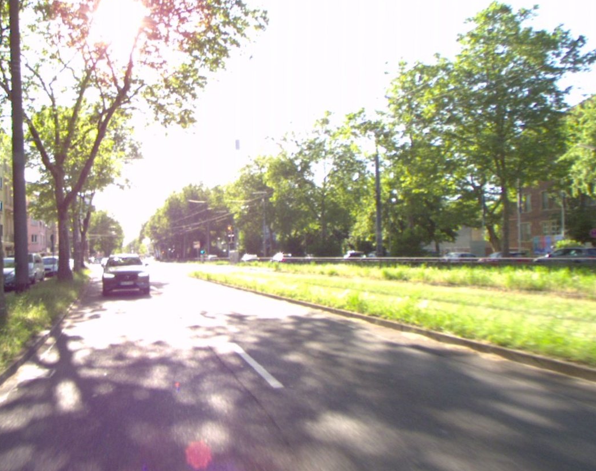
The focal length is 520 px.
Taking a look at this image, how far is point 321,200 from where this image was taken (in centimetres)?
6351

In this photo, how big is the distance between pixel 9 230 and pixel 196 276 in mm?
36495

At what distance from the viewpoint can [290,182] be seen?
7457 cm

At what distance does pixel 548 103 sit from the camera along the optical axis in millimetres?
36171

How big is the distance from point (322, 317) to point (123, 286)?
9.76 metres

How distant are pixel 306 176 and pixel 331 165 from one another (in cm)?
303

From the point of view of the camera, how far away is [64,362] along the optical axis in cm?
769

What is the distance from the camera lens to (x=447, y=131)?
133 feet

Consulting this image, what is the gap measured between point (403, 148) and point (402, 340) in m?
34.4

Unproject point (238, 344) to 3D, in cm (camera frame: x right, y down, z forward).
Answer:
(-111, 194, 920)

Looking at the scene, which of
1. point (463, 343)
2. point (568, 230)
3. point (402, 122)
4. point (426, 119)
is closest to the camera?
point (463, 343)

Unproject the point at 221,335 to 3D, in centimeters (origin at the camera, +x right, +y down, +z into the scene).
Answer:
(-155, 195, 1008)

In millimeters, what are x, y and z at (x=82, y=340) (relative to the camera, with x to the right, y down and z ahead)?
(-4281, 2098, 9645)

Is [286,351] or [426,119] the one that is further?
[426,119]

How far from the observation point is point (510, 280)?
59.4 feet

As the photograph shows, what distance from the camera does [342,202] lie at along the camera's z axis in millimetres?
61592

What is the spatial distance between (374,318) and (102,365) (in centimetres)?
579

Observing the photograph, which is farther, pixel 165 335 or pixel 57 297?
pixel 57 297

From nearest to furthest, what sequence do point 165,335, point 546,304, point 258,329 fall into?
1. point 165,335
2. point 258,329
3. point 546,304

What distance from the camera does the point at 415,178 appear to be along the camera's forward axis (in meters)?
42.5

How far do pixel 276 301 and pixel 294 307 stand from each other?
5.05ft

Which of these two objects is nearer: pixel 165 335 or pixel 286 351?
pixel 286 351

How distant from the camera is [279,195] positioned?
65.1m
